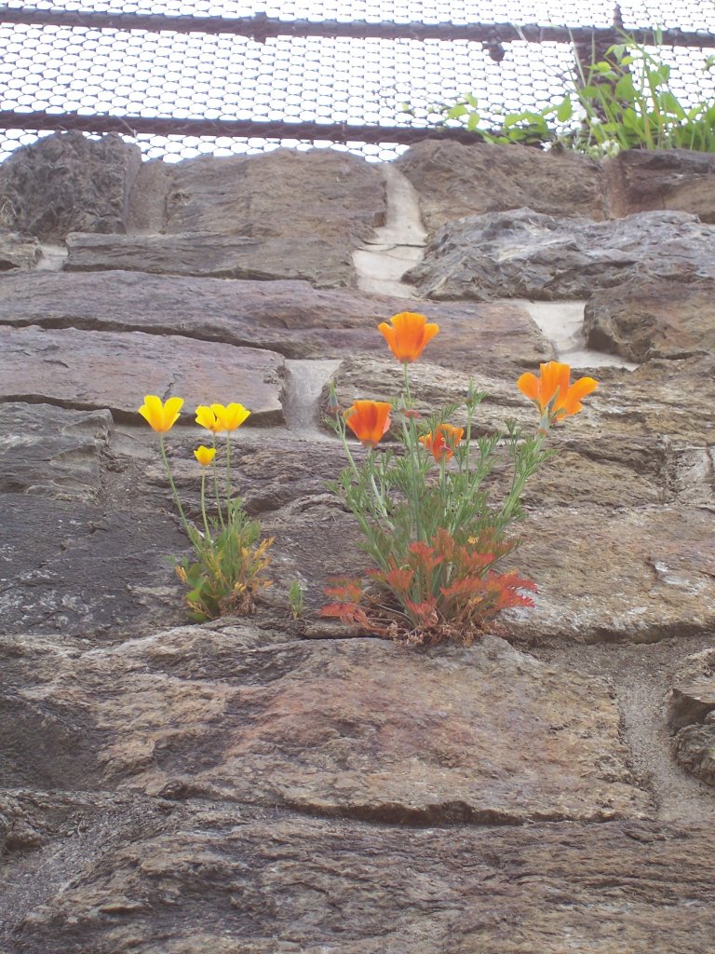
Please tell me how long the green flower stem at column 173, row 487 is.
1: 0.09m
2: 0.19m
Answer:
1
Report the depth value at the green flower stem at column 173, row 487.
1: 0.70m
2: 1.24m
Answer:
2
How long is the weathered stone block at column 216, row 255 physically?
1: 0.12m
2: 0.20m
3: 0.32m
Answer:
3
